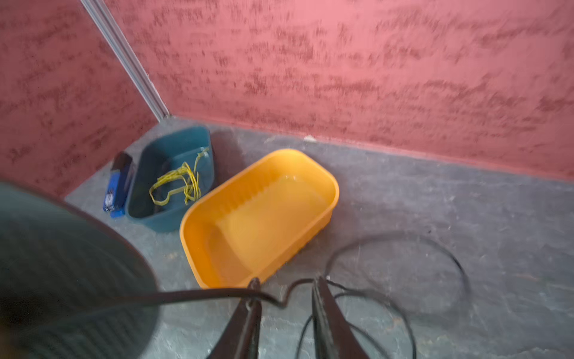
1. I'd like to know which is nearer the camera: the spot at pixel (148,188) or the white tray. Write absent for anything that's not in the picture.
absent
